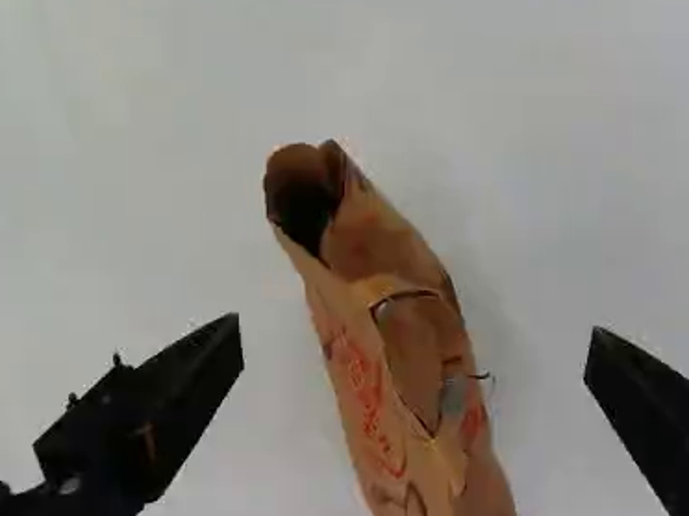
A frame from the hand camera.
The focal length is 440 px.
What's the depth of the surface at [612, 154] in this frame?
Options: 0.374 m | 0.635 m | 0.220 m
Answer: 0.635 m
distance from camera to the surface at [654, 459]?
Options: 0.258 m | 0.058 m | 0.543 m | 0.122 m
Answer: 0.122 m
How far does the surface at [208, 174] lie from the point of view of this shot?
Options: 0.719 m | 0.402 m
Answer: 0.719 m
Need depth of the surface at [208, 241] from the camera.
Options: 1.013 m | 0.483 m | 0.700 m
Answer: 0.700 m
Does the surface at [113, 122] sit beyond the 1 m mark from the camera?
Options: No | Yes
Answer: No
